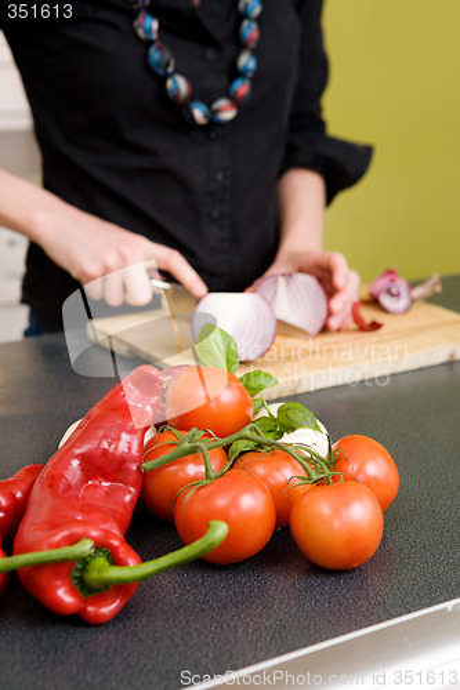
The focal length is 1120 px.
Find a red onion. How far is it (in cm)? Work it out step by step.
Location: (238, 320)
Endpoints: (198, 302), (274, 337)
Span in pixels = √((274 − 198)² + (337 − 302)²) = 84 px
Real span ≈ 7.6 cm
Distance from the camera = focal length × real span / span in pixels = 1120 × 7.6 / 84 = 101.3 cm
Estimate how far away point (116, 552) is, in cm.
59.0
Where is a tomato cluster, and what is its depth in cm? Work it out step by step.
Location: (263, 480)
Endpoints: (152, 439), (381, 525)
Span in pixels = √((381 − 152)² + (525 − 439)²) = 245 px
Real span ≈ 14.2 cm
Distance from the camera = focal length × real span / span in pixels = 1120 × 14.2 / 245 = 64.9 cm
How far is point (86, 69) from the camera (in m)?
1.146
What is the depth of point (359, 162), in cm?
135.3
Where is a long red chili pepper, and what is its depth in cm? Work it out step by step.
Location: (91, 498)
Endpoints: (55, 612), (136, 369)
Span in pixels = √((136 − 55)² + (612 − 369)²) = 256 px
Real span ≈ 14.7 cm
Distance from the camera = focal length × real span / span in pixels = 1120 × 14.7 / 256 = 64.3 cm
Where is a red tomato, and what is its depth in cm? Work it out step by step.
Location: (231, 509)
Endpoints: (174, 516), (275, 514)
Span in pixels = √((275 − 174)² + (516 − 514)²) = 101 px
Real span ≈ 5.7 cm
Distance from the camera = focal length × real span / span in pixels = 1120 × 5.7 / 101 = 63.2 cm
